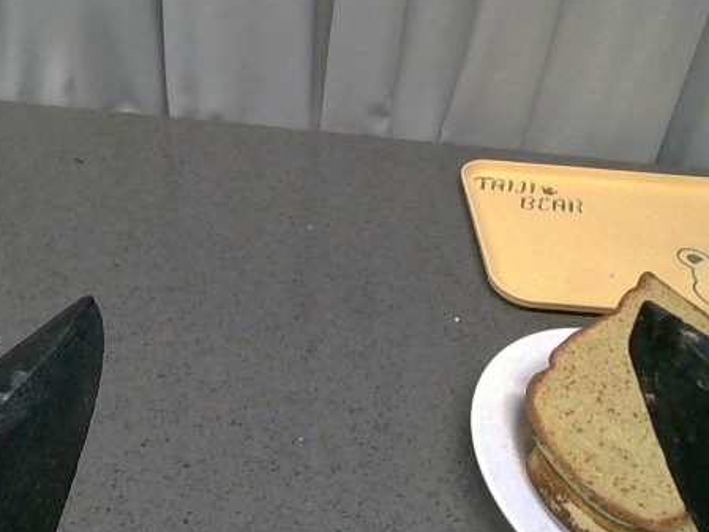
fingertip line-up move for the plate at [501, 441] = Right: 107 mm, then down: 241 mm.
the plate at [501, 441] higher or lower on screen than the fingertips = Lower.
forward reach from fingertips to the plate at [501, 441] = 173 mm.
